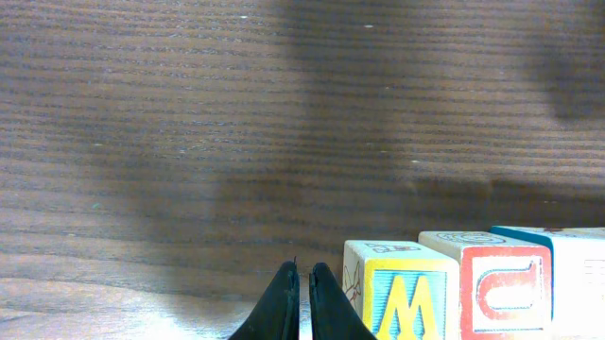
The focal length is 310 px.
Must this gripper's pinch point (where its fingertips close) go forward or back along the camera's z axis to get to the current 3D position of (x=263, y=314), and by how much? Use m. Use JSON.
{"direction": "back", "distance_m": 0.032}

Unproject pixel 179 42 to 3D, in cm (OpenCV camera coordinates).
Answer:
(-4.9, -5.0, 11.8)

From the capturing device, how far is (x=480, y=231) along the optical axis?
123 mm

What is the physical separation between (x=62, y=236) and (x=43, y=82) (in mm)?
58

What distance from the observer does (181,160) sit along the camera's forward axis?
11.6 cm

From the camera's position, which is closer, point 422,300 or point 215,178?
point 422,300

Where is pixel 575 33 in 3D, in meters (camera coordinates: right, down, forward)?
(0.119, -0.060, 0.134)

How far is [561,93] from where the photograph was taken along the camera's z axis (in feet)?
0.432

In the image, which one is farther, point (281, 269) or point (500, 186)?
point (500, 186)

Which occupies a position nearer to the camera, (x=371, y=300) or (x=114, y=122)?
(x=371, y=300)

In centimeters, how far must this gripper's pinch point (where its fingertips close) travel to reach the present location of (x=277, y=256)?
2.4

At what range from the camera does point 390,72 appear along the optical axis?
0.125 meters

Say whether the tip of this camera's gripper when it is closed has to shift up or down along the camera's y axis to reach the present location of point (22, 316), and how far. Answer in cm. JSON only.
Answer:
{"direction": "down", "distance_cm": 1.9}

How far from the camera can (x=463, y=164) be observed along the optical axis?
126mm

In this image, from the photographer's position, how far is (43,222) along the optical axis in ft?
0.365

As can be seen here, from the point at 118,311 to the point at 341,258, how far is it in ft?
0.280

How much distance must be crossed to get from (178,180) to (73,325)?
6.4cm

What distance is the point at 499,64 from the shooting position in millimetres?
130

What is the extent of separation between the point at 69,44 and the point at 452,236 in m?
0.159

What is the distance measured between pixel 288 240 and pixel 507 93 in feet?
0.362

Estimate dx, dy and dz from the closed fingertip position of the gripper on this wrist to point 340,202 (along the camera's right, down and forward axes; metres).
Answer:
(0.015, -0.021, 0.025)

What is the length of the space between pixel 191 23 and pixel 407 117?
0.094 meters

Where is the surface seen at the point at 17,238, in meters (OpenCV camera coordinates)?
(-0.104, 0.025, 0.110)

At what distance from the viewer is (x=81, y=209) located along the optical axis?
11.2 cm

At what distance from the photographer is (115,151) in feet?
0.376
